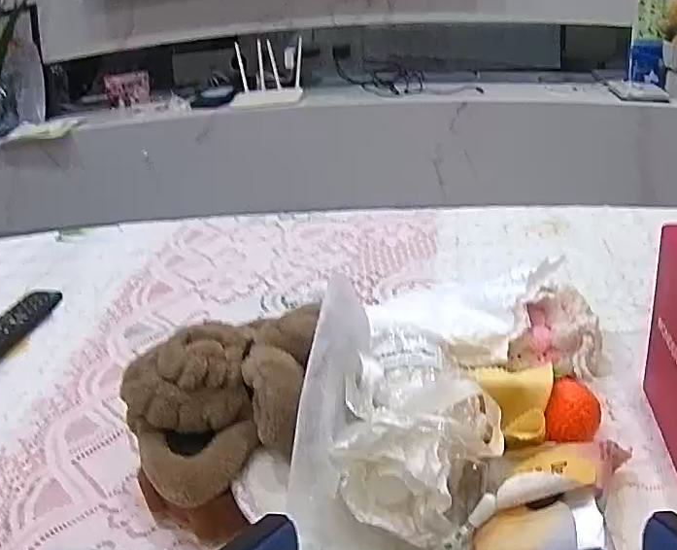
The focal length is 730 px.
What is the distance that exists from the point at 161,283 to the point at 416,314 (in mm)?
278

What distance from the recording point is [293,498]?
0.968ft

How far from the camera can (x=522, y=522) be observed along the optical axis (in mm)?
290

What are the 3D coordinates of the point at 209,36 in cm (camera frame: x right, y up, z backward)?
(-39.5, 69.8, -203.3)

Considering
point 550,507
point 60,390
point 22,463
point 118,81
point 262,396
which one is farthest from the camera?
point 118,81

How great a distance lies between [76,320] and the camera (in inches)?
24.02

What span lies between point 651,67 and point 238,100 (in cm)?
114.7

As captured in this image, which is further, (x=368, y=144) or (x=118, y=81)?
(x=118, y=81)

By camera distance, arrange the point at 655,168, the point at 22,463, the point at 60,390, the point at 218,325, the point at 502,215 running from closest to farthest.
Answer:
1. the point at 218,325
2. the point at 22,463
3. the point at 60,390
4. the point at 502,215
5. the point at 655,168

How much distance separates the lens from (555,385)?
1.251ft

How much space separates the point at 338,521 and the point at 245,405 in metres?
0.086

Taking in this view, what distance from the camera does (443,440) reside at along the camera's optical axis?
30.3cm

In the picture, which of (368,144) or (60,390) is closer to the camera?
(60,390)

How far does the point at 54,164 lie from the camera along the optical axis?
79.33 inches

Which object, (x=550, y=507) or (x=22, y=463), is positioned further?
(x=22, y=463)

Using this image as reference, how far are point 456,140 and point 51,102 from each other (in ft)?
4.307

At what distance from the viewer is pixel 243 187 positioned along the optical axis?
6.435 feet

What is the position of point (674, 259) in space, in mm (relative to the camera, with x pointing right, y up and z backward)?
(182, 11, -367)

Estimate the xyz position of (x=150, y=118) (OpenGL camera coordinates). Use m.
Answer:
(-0.530, 0.436, -1.939)

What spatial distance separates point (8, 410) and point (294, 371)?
273 mm

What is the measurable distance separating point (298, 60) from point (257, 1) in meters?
0.221

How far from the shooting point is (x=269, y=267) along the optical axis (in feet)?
2.163

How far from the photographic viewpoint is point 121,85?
2.144m
